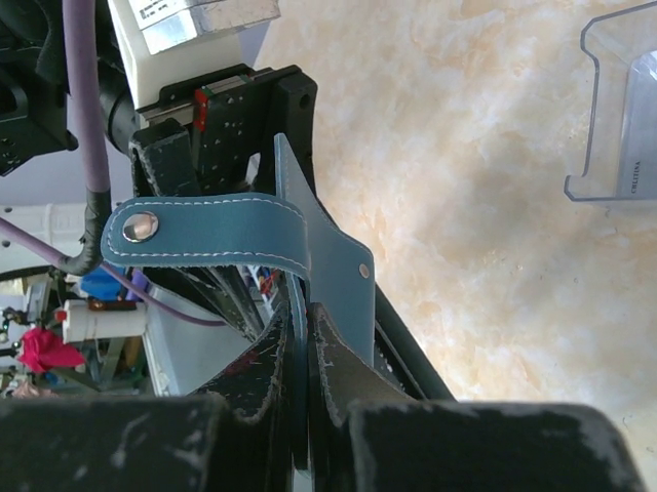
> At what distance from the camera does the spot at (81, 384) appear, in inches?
It's 134.6 in away.
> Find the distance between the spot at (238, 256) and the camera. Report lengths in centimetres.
11.2 cm or so.
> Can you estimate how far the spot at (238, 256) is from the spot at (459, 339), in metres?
roughly 0.287 m
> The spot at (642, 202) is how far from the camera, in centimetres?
Close to 26.3 cm.
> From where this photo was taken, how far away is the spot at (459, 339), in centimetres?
About 35.8 cm from the camera.
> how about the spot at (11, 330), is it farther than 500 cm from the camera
No
